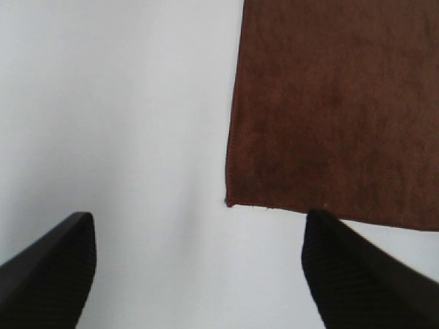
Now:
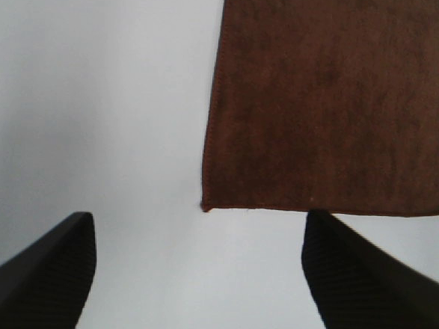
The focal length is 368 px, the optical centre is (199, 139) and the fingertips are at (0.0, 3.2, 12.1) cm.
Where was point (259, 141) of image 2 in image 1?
[275, 149]
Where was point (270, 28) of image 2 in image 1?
[279, 59]
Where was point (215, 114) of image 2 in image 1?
[235, 125]
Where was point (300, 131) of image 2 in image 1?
[310, 144]
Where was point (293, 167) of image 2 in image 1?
[306, 175]
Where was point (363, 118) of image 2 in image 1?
[368, 137]
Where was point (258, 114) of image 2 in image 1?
[272, 127]
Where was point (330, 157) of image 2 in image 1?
[340, 169]
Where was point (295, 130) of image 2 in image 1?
[306, 143]
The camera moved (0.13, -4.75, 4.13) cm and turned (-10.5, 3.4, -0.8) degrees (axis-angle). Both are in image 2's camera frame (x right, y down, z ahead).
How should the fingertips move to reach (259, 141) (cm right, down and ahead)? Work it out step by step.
Match in image 1: (275, 149)
Lens distortion: small
Corrected for the turn = (275, 149) rotated by (10.5, -3.4, 0.8) degrees = (253, 82)
Disparity in y = 82 − 141 = -59 px
Pixels from centre = 82 − 139 = -57 px
Depth = (focal length × move down − pixels from centre × move ahead) ÷ disparity = (368 × (-4.75) − (-57) × 4.13) ÷ (-59) = (-1748 − (-235.41)) ÷ (-59) = -1512.59 ÷ (-59) = 25.6 cm
Right of the camera = (x − centre x) × depth ÷ focal length = (259 − 199) × 25.6 ÷ 368 = 4.2 cm
Down from the camera = (y − centre y) × depth ÷ focal length = (141 − 139) × 25.6 ÷ 368 = 0.1 cm
From the fingertips = (right, down, depth) − fingertips = (4.2, 0.1, 25.6) − (0.0, 3.2, 12.1) = (4.2, -3.1, 13.5) cm
Between the fingers? no
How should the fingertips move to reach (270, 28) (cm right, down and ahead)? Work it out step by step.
Match in image 1: (279, 59)
Lens distortion: small
Corrected for the turn = (279, 59) rotated by (10.5, -3.4, 0.8) degrees = (262, -13)
Disparity in y = -13 − 28 = -41 px
Pixels from centre = -13 − 139 = -152 px
Depth = (focal length × move down − pixels from centre × move ahead) ÷ disparity = (368 × (-4.75) − (-152) × 4.13) ÷ (-41) = (-1748 − (-627.76)) ÷ (-41) = -1120.24 ÷ (-41) = 27.3 cm
Right of the camera = (x − centre x) × depth ÷ focal length = (270 − 199) × 27.3 ÷ 368 = 5.3 cm
Down from the camera = (y − centre y) × depth ÷ focal length = (28 − 139) × 27.3 ÷ 368 = -8.2 cm
From the fingertips = (right, down, depth) − fingertips = (5.3, -8.2, 27.3) − (0.0, 3.2, 12.1) = (5.3, -11.4, 15.2) cm
Between the fingers? no
